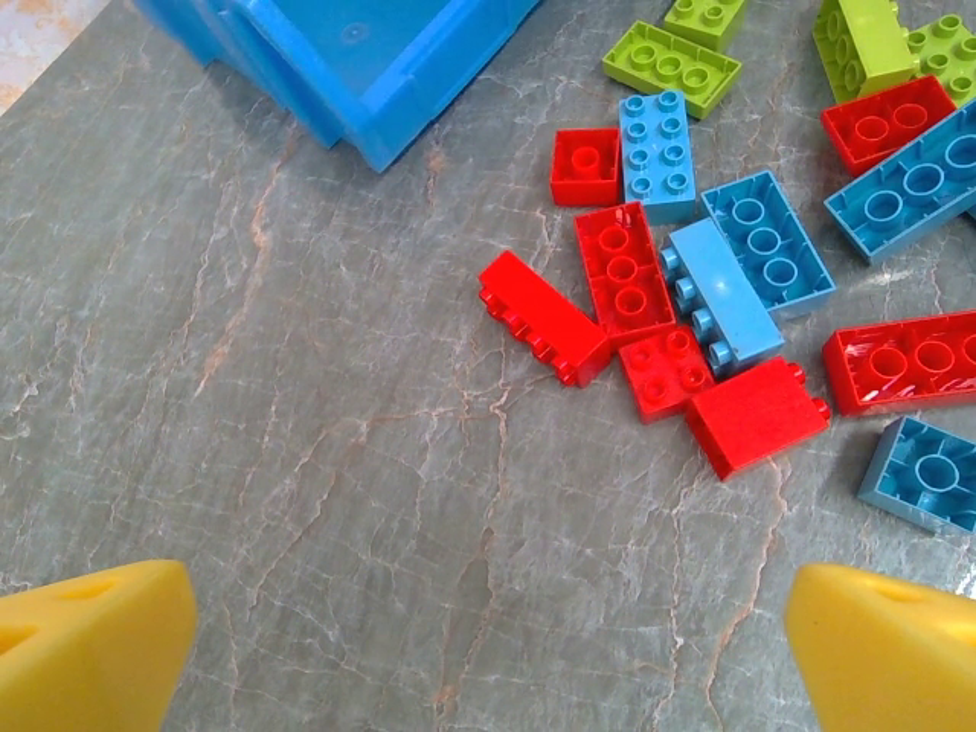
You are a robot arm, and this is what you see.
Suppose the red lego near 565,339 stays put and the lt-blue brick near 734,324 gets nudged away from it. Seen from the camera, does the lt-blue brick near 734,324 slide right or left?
right
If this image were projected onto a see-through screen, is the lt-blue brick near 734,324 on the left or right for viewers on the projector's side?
right
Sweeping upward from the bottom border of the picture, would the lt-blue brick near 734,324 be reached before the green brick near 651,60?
yes
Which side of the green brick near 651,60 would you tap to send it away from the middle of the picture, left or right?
left
